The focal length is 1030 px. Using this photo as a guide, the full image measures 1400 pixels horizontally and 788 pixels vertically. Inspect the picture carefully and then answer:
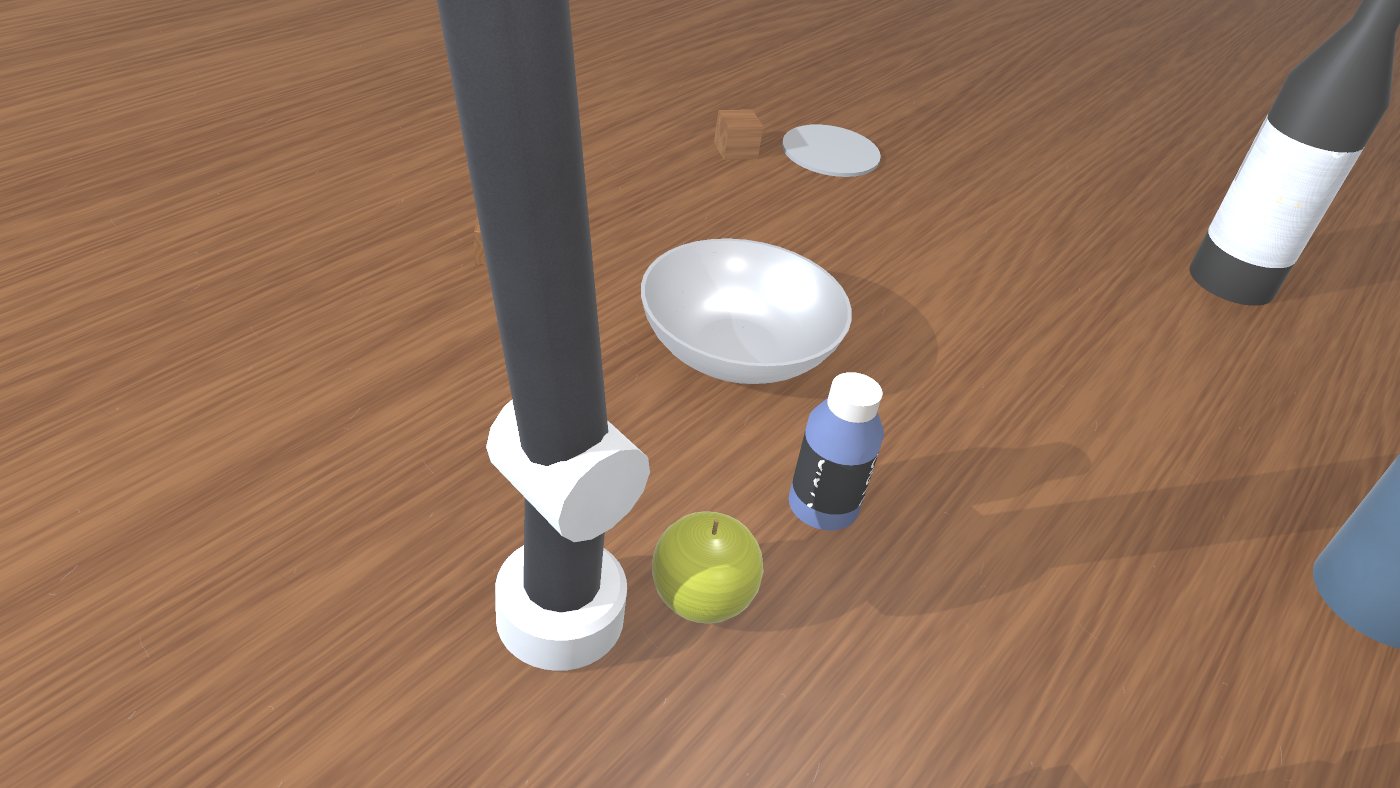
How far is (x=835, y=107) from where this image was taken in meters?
1.11

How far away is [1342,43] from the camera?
787 millimetres

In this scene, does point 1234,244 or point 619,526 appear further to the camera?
point 1234,244

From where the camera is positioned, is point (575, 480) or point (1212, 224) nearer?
point (575, 480)

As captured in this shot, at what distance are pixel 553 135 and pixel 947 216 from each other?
2.251ft

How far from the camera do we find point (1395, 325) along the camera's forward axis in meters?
0.92

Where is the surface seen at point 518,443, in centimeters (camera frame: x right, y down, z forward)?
(-8.4, 2.3, 47.6)

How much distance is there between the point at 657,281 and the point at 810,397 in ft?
0.47

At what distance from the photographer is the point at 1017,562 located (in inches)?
25.57

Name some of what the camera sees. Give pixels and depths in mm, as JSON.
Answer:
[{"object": "bowl", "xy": [744, 309], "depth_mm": 807}, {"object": "bottle", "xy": [838, 454], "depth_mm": 608}]

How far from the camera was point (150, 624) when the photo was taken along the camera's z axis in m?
0.54

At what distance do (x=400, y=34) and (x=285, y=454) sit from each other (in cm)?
64.4

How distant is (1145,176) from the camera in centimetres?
107.7

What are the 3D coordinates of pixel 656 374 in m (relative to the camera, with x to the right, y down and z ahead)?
(-0.031, -0.014, 0.745)

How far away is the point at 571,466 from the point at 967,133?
2.602 ft

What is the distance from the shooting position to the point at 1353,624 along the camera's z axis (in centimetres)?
64.1

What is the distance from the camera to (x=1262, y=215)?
861 millimetres

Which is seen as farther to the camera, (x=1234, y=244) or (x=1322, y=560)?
(x=1234, y=244)
